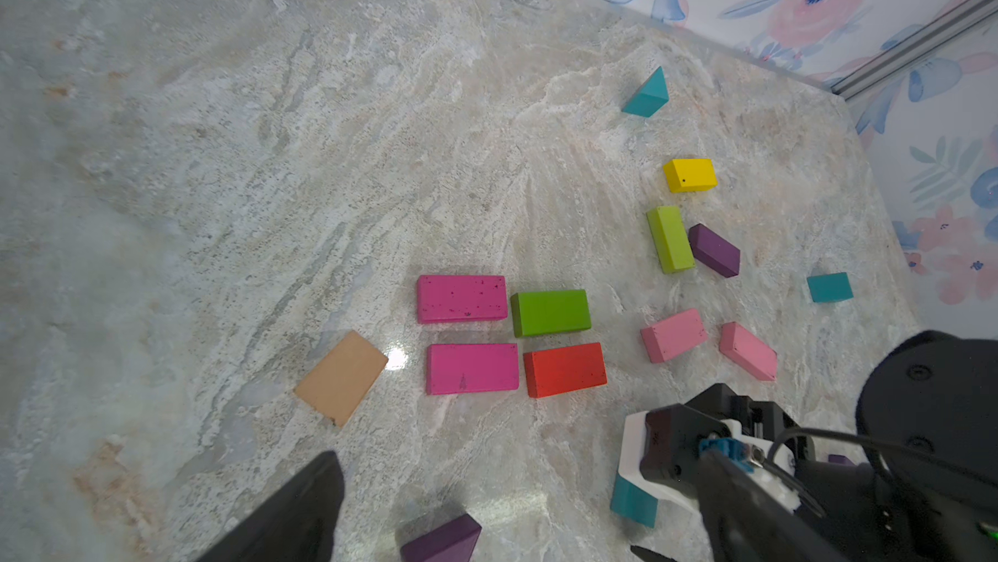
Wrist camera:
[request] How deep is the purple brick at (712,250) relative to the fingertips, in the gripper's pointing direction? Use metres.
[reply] About 0.274 m along the axis.
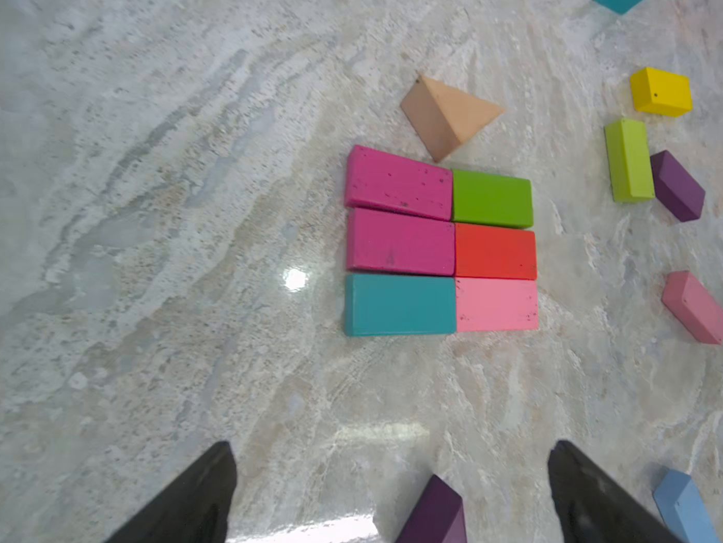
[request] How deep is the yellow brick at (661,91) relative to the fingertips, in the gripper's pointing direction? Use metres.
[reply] About 0.265 m along the axis.
